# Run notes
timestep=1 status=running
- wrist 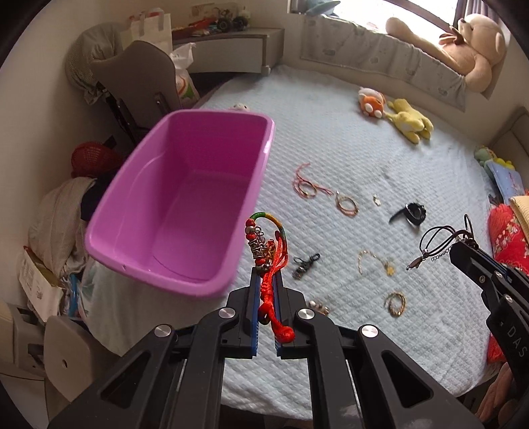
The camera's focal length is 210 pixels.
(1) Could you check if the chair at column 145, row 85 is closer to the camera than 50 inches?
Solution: yes
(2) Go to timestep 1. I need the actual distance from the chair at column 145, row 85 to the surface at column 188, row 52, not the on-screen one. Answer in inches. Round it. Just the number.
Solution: 9
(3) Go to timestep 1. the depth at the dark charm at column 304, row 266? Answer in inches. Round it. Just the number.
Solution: 16
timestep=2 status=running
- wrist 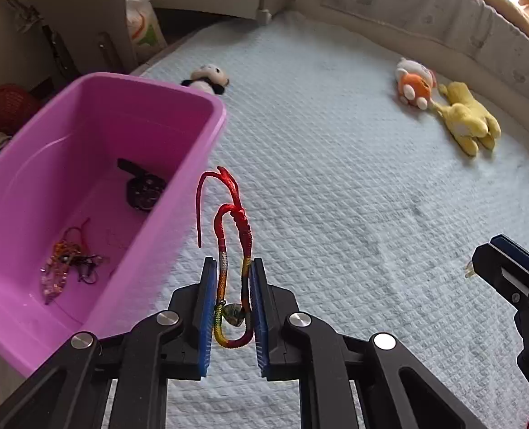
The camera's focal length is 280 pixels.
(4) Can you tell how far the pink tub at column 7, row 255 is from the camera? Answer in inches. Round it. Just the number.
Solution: 10
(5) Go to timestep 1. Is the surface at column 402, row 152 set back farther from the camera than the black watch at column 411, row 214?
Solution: yes
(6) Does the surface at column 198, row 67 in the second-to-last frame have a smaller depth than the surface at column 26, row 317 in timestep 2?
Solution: no
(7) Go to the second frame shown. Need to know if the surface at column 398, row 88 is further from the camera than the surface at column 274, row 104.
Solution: yes
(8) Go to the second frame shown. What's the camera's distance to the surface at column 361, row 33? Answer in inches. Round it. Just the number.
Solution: 37
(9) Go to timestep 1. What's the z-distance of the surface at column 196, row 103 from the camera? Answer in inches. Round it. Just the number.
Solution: 31
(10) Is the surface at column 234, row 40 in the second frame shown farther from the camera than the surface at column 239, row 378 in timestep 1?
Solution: yes
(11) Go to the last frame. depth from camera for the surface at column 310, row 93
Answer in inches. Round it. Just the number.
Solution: 25
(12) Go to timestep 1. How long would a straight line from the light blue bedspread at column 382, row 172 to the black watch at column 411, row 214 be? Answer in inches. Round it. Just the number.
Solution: 7
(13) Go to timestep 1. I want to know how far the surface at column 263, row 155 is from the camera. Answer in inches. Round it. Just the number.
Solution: 13
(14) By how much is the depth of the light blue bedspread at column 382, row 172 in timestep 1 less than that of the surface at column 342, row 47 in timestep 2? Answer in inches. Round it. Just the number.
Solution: 10
